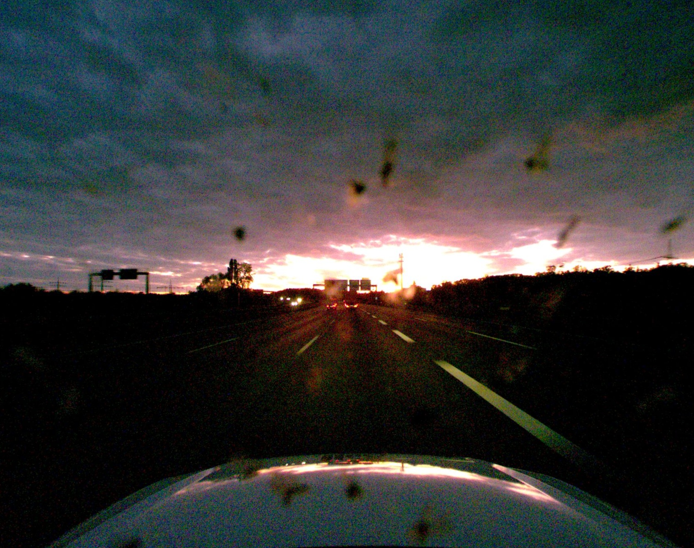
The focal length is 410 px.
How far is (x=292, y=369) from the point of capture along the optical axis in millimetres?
9150

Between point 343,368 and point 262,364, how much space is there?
213cm

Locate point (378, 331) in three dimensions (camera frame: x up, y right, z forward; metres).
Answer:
(-2.81, 1.61, 19.67)

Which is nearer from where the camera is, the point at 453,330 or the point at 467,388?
the point at 467,388

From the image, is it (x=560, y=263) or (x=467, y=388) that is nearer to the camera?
(x=467, y=388)

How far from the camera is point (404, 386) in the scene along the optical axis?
7090mm

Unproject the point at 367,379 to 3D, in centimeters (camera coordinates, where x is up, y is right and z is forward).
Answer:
(-201, 42, 770)

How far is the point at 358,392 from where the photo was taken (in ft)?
21.5

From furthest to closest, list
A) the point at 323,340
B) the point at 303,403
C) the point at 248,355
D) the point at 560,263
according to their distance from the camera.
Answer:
the point at 560,263 → the point at 323,340 → the point at 248,355 → the point at 303,403

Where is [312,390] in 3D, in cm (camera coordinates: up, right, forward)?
(-197, -57, 679)

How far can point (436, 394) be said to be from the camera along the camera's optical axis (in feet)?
20.7

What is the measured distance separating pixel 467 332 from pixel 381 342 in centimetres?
556

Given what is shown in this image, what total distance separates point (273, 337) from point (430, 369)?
10.5 metres

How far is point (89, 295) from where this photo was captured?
2828 inches

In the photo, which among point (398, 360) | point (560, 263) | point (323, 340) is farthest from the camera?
point (560, 263)

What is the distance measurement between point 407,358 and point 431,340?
499cm

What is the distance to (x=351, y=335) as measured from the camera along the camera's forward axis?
17968 mm

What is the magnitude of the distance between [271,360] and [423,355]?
4072 mm

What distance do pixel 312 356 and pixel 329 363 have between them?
1400 mm

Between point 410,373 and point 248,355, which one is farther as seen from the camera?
point 248,355

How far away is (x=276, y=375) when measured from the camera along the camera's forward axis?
332 inches

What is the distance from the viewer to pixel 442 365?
909 centimetres

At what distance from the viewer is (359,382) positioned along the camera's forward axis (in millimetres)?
7469
